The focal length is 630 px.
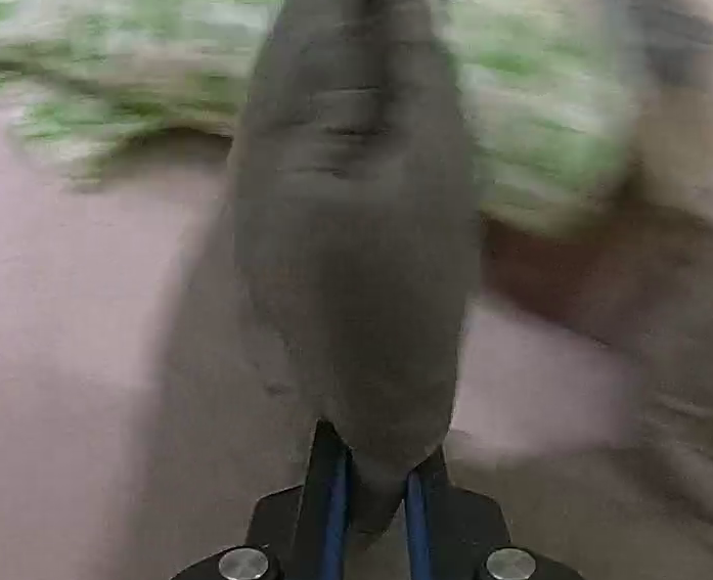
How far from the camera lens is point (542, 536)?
1.046ft

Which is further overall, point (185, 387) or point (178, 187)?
point (178, 187)

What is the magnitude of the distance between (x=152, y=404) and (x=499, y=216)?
0.23m

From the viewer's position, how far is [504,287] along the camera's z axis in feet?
1.66

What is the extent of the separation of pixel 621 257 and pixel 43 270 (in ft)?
1.36

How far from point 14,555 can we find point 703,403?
1.290 feet

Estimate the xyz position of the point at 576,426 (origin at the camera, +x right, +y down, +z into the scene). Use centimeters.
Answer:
(15.7, 9.8, 42.4)

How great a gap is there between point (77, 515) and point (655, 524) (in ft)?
1.09

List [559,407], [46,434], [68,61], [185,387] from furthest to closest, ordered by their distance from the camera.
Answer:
[559,407] > [68,61] > [185,387] > [46,434]

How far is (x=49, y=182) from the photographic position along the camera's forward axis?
0.39 meters

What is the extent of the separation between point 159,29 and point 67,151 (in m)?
0.11

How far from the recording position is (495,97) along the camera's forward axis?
0.33m

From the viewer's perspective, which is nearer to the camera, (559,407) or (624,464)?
(624,464)

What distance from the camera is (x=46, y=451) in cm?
28.7

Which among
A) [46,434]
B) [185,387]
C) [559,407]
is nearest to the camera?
[46,434]

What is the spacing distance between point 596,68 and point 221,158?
0.27 metres

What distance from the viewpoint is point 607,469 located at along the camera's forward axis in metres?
0.36

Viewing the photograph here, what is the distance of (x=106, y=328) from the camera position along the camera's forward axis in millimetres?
344

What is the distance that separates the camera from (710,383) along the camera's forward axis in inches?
13.38

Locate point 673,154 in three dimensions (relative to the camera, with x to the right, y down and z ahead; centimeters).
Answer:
(20.8, -8.8, 37.0)

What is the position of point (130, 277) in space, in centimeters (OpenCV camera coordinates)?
(-13.9, -0.7, 36.9)

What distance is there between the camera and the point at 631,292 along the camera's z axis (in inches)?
18.65
